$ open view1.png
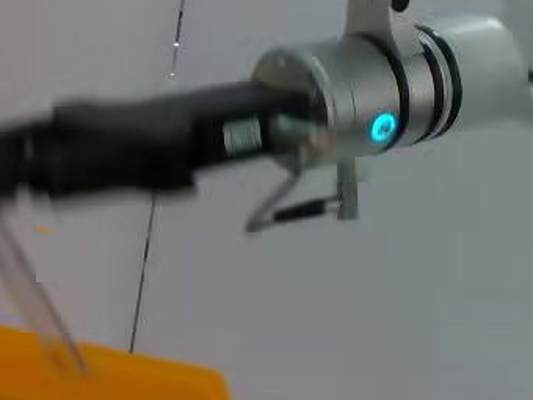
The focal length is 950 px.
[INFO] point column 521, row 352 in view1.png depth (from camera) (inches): 32.9
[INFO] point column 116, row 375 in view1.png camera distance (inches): 23.3
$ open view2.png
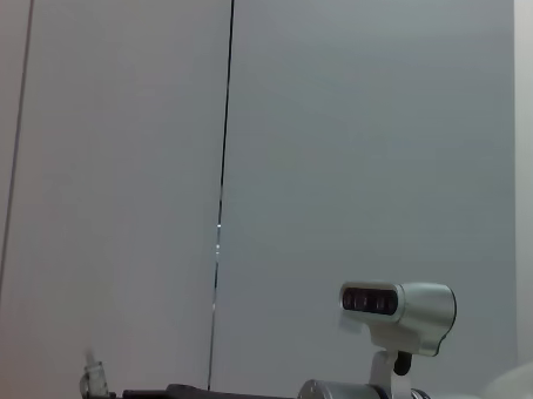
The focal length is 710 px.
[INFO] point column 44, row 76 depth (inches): 27.6
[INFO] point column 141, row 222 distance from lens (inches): 33.0
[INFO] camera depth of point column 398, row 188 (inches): 36.9
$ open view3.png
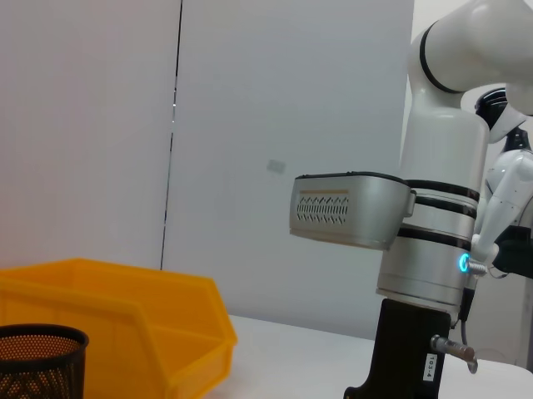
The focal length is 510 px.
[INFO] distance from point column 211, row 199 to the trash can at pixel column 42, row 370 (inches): 22.3
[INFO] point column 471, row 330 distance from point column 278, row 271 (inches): 61.8
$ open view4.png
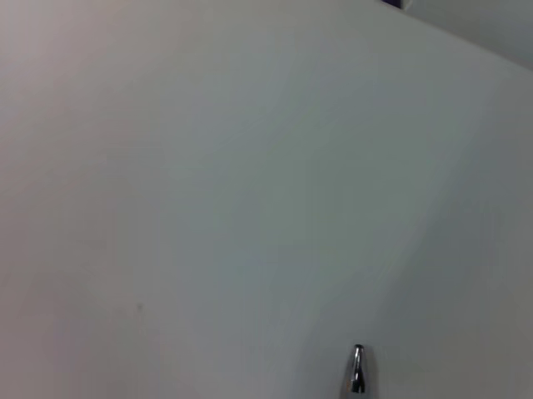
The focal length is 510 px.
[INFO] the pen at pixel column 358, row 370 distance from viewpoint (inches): 7.7
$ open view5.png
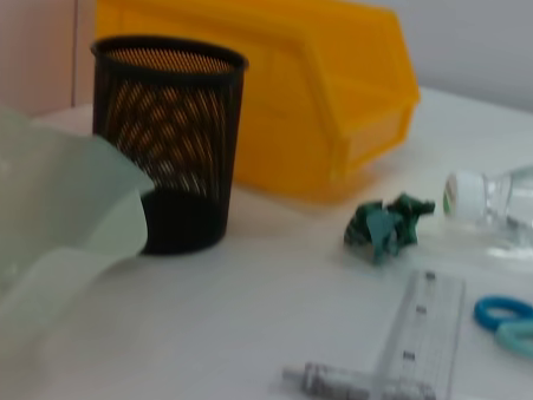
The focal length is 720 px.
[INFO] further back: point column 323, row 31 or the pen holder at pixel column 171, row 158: point column 323, row 31
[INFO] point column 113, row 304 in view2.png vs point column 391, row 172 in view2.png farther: point column 391, row 172 in view2.png
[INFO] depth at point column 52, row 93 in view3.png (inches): 24.2
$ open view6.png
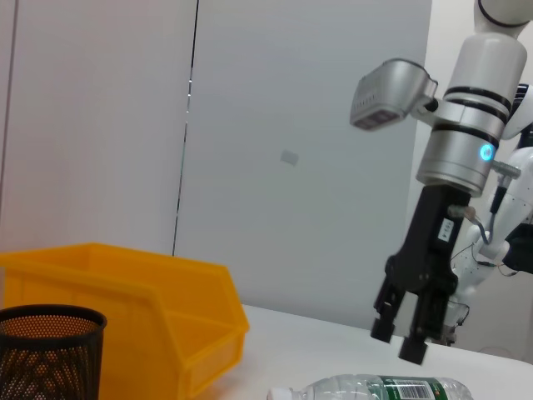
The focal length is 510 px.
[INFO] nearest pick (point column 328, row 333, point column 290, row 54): point column 328, row 333
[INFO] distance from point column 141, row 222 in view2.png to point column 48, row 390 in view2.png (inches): 8.9
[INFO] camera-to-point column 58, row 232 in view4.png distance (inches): 8.1
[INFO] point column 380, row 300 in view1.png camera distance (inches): 34.4
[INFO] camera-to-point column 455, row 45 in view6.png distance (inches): 81.6
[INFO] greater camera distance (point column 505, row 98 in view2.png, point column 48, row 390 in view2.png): point column 505, row 98 in view2.png
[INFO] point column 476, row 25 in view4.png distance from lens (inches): 7.6
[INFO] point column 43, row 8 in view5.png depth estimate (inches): 21.5
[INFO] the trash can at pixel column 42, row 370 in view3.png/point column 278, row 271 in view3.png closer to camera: trash can at pixel column 42, row 370 in view3.png
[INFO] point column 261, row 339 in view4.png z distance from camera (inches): 8.0
